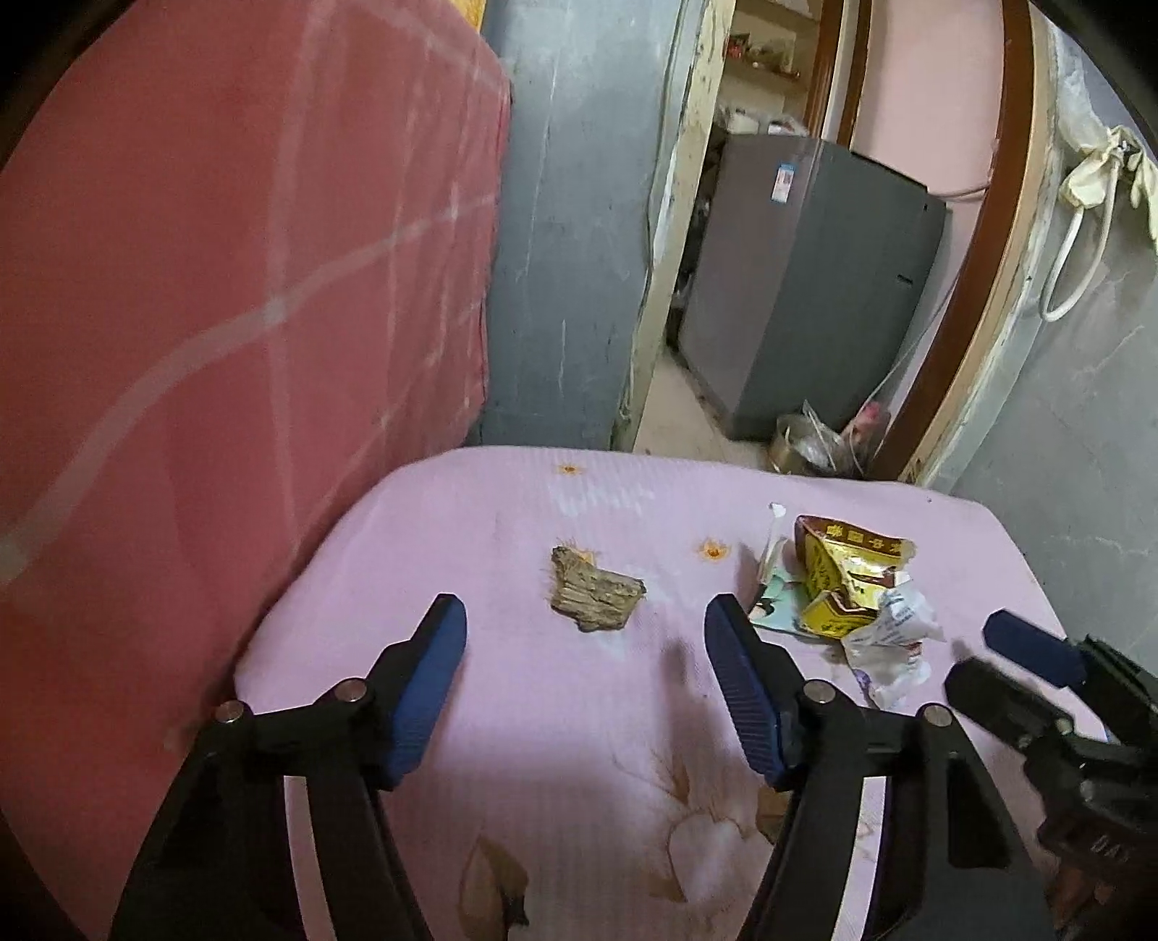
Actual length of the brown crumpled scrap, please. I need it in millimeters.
approximately 31mm

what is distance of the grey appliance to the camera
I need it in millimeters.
approximately 894mm

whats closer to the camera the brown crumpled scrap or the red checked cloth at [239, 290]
the red checked cloth

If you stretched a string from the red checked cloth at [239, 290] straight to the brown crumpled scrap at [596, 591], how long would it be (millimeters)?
approximately 147mm

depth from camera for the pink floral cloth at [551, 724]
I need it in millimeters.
approximately 115mm

